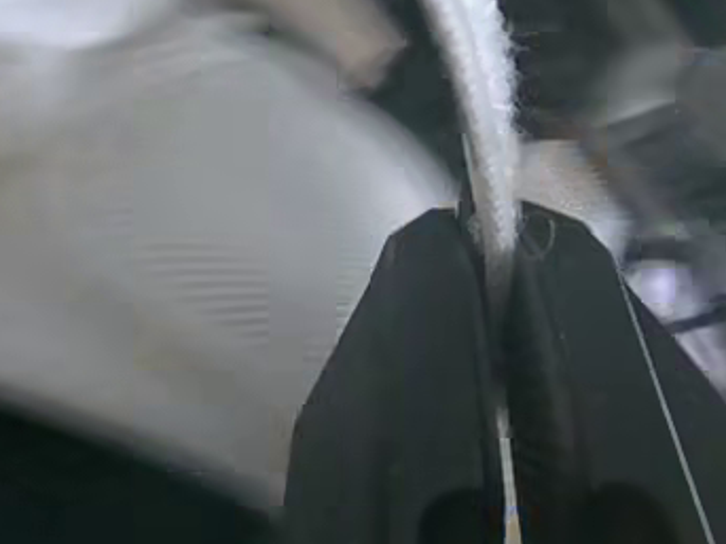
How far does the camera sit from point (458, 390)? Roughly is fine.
6 cm

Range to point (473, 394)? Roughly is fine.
6 cm

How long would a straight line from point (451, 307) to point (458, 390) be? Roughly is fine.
1 cm

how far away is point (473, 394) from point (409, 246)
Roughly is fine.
2 cm

